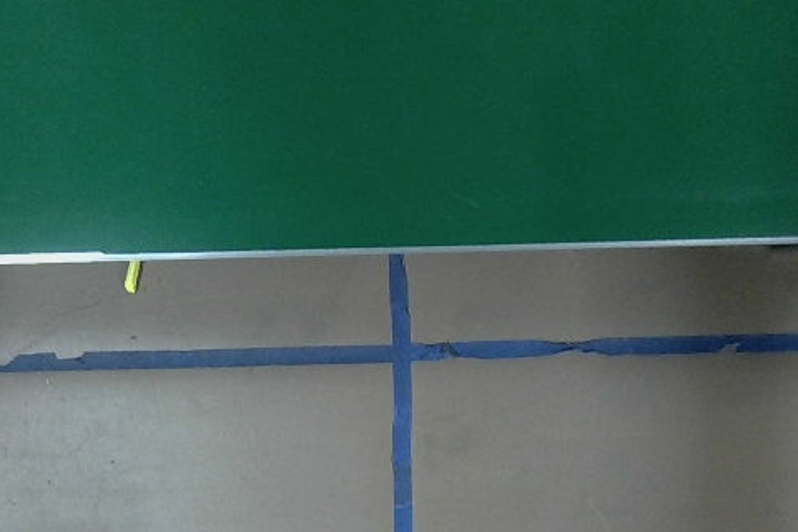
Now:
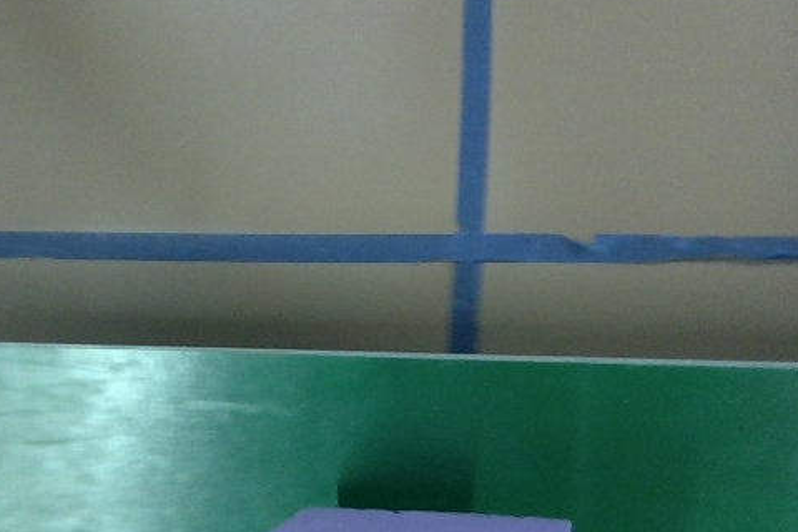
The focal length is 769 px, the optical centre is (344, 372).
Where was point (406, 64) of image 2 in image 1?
out of view
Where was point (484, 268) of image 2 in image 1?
out of view
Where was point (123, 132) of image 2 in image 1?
out of view
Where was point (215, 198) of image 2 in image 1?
out of view
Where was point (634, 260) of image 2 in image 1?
out of view
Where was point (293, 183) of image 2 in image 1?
out of view
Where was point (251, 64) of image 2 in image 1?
out of view
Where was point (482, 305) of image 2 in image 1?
out of view
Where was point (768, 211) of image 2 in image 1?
out of view
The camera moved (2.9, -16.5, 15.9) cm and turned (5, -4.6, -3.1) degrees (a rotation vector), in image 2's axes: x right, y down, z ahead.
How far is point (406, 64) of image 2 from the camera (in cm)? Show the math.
Match in image 1: out of view, so can't triangulate
Estimated depth ≈ 27.0 cm
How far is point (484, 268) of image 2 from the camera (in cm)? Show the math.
Match in image 1: out of view, so can't triangulate
Estimated depth ≈ 26.7 cm
